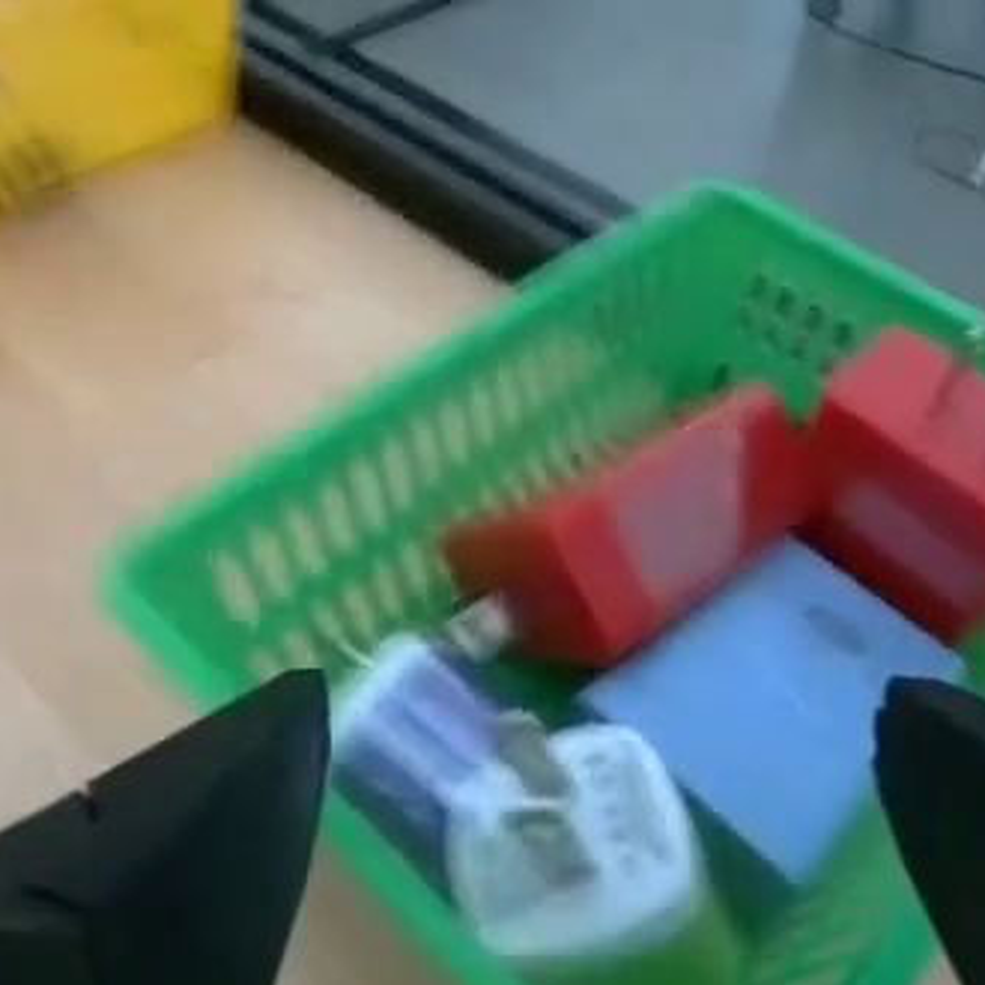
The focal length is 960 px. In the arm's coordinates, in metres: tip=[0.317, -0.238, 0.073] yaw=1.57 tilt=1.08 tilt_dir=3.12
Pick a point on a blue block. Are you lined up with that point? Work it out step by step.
Blue block: at (774, 702)
Going straight down, the gripper lands at: (579, 791)
Gap right in the image ≈ 0.033 m
Gap up in the image ≈ 0.023 m
Image right, in the arm's axes = (cos(yaw), sin(yaw)) = (cos(1.57), sin(1.57)) = (0.001, 1.000)
Image up, in the arm's axes = (-sin(yaw), cos(yaw)) = (-1.000, 0.001)
Move = gap right × image right + gap up × image up = 0.033 × (0.001, 1.000) + 0.023 × (-1.000, 0.001) = (-0.023, 0.033) m
Target = tip + move = (0.317, -0.238) + (-0.023, 0.033) = (0.294, -0.205) m
Distance to move = √((-0.023)² + 0.033²) = 0.040 m
Lined up (within 0.02 m)? 0.040 ≥ 0.02, so no
